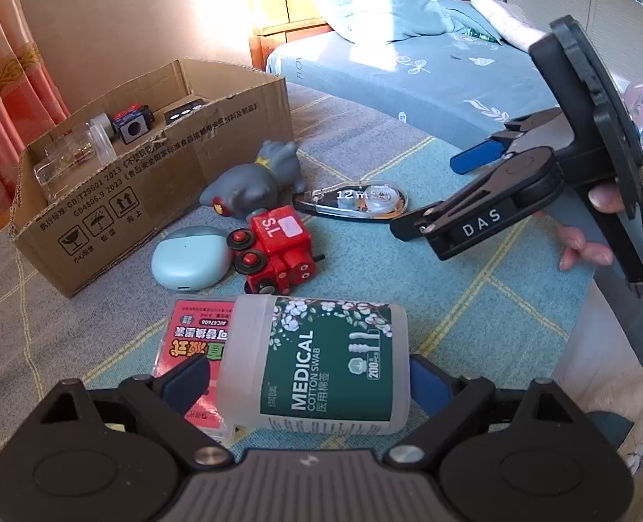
Depth reading at the spot at pixel (534, 108)?
About 25.2 inches.
The spot at pixel (168, 181) is it farther from camera than the spot at pixel (354, 344)?
yes
Let me know the depth of the spot at pixel (189, 110).
The camera is 13.4 inches from the spot at pixel (189, 110).
Next, the distance between the spot at pixel (412, 267) and the spot at pixel (168, 181).
About 7.6 inches apart.
I need to know which of the spot at pixel (497, 33) and the spot at pixel (527, 364) is farther from the camera.
I think the spot at pixel (497, 33).
What distance is there between the spot at pixel (189, 110) and the spot at pixel (497, 33)?
Best guess: 59.0 inches.
